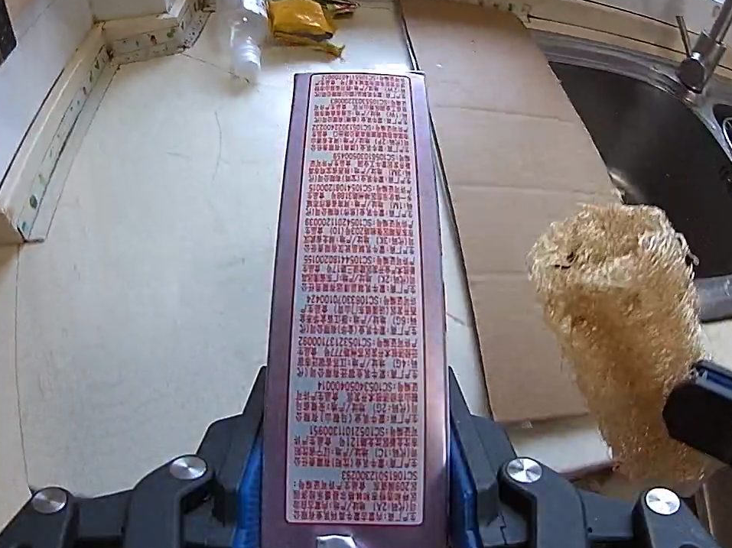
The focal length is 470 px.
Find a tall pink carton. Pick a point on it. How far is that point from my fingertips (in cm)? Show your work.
Where the fingertips would meet: at (346, 385), depth ≈ 13.1 cm
Tall pink carton: at (359, 280), depth ≈ 9.6 cm
Ahead = object depth − fingertip depth = 9.6 − 13.1 = -3.5 cm
Right of the fingertips ≈ 0.3 cm
Down from the fingertips ≈ -3.1 cm
Straight-line distance = √(ahead² + right² + down²) = √((-3.5)² + 0.3² + (-3.1)²) = 4.7 cm
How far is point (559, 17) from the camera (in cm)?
55.8
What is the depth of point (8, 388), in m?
0.243
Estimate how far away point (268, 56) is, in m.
0.449
